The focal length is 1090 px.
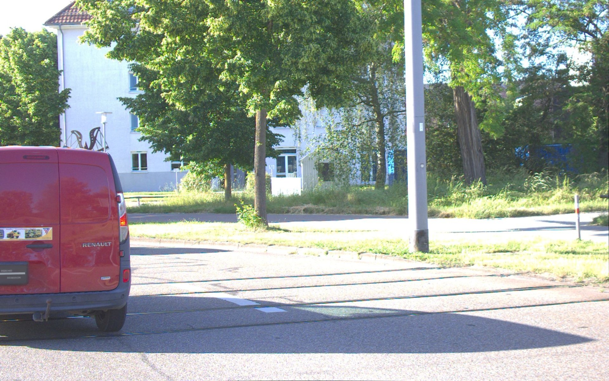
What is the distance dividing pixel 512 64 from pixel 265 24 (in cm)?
1609

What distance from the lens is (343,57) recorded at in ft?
78.1

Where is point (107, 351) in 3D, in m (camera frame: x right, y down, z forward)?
(-1.67, 1.41, 9.31)

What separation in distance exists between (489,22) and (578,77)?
10295 mm

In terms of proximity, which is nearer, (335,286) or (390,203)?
(335,286)

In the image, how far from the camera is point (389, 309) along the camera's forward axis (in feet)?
39.0

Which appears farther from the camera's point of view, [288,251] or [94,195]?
[288,251]

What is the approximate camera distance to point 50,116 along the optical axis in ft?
104

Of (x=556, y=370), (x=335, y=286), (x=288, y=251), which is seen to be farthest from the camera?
(x=288, y=251)

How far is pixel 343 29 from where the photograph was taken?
2417cm

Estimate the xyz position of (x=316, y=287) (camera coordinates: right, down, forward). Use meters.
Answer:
(0.18, 1.31, 14.24)

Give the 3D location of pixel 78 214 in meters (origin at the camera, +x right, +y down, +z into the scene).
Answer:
(-1.93, 0.24, 9.38)

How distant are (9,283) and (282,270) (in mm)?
7777

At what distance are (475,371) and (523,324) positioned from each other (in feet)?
8.79

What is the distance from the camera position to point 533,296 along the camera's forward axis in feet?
42.3

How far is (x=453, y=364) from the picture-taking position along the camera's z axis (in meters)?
8.47

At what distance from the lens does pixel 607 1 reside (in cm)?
3706

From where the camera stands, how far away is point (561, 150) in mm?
43226

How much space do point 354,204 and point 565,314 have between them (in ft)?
71.4

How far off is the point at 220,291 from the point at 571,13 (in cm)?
2631

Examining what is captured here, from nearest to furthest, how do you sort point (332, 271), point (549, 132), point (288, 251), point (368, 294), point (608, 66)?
point (368, 294)
point (332, 271)
point (288, 251)
point (608, 66)
point (549, 132)

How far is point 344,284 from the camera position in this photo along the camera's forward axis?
578 inches

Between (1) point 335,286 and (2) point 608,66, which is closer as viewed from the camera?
(1) point 335,286
